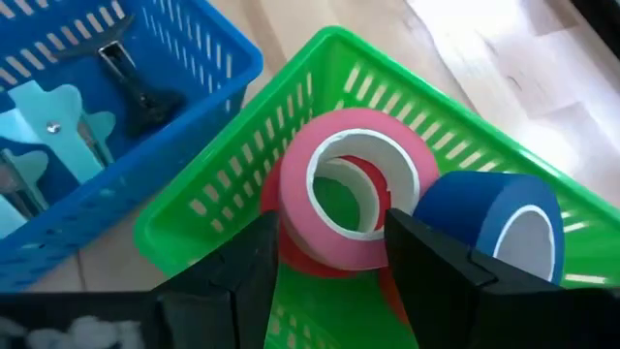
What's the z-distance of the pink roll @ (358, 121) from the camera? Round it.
Approximately 12 cm.

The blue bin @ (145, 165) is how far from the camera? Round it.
It's about 11 cm away.

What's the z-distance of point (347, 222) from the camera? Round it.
I'd estimate 16 cm.

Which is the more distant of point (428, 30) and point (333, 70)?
Looks like point (428, 30).

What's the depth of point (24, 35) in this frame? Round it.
Close to 15 cm.

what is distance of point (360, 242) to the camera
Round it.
Estimated at 11 cm.

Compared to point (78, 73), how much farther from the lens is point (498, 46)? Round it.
5 cm more distance.

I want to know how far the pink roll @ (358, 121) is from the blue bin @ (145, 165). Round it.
Estimated: 8 cm.

